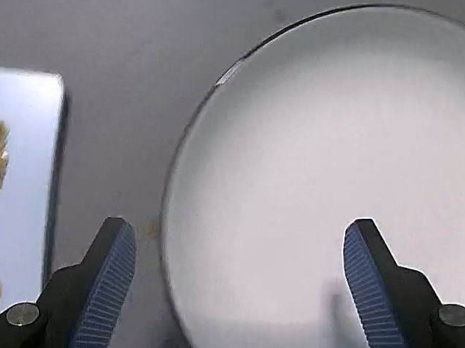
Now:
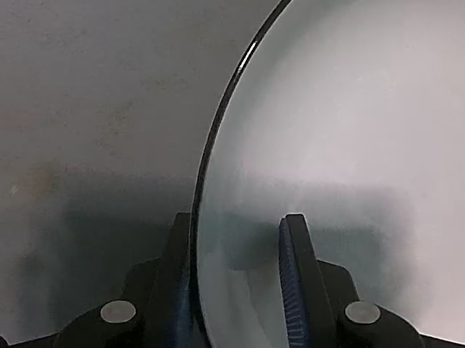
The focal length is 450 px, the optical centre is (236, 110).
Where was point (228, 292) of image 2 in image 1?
out of view
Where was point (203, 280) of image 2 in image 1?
out of view
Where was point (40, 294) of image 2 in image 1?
out of view
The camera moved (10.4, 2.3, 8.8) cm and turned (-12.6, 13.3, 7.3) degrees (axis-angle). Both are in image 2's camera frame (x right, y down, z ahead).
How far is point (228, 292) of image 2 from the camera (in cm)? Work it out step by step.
In image 1: out of view, so can't triangulate
Depth by eye ≈ 10.7 cm
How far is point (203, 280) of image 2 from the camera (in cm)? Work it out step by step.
In image 1: out of view, so can't triangulate
Depth by eye ≈ 10.1 cm
